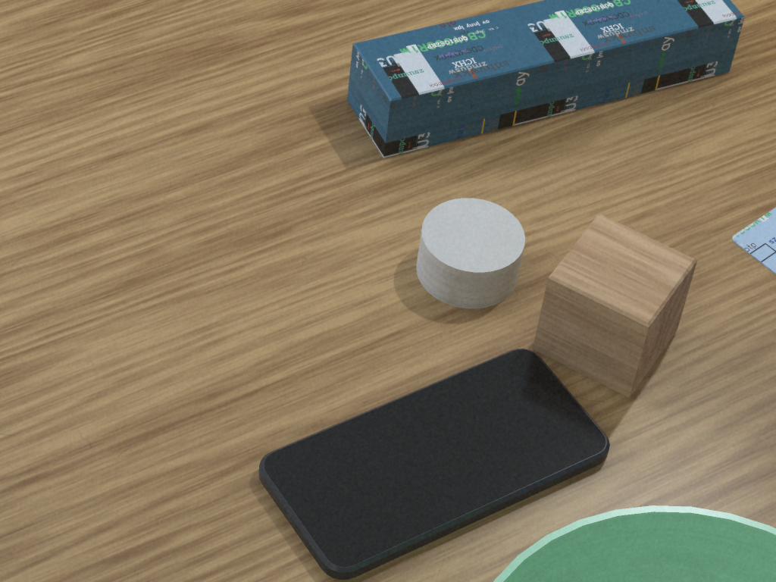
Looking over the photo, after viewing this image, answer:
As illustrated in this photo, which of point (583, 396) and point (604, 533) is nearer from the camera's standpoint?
point (604, 533)

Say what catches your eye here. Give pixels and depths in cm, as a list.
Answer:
- phone (431, 462): 88.5 cm
- cylinder (470, 253): 95.0 cm

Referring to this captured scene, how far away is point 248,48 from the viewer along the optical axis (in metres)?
1.07

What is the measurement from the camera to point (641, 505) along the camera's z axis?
890 millimetres

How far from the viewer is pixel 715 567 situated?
823 millimetres

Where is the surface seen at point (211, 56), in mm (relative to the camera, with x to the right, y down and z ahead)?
(-91, -121, 1064)

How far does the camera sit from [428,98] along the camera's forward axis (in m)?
1.00

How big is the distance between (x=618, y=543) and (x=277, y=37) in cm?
38.1

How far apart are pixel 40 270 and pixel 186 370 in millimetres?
90

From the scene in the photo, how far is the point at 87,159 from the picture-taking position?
100.4cm

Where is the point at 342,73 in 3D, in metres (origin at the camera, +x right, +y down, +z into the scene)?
(-0.024, -0.112, 1.064)

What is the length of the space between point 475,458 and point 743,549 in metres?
0.13

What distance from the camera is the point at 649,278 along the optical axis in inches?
35.98

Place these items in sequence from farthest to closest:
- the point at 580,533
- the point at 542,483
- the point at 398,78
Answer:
the point at 398,78, the point at 542,483, the point at 580,533

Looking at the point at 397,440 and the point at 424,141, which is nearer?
the point at 397,440

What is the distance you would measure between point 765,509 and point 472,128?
25.6 centimetres

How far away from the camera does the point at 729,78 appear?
109.0 centimetres

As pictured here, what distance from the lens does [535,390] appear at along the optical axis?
3.013 feet
